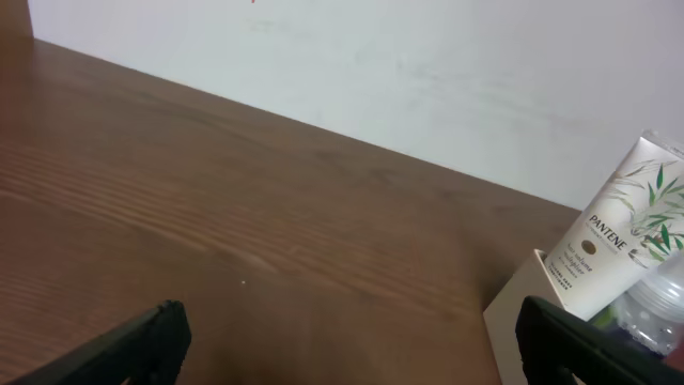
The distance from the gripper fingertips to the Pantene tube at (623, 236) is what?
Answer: My estimate: 24.5 cm.
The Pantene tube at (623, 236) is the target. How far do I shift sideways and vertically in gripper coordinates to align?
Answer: The gripper should go 19.6 cm to the right and 6.1 cm down.
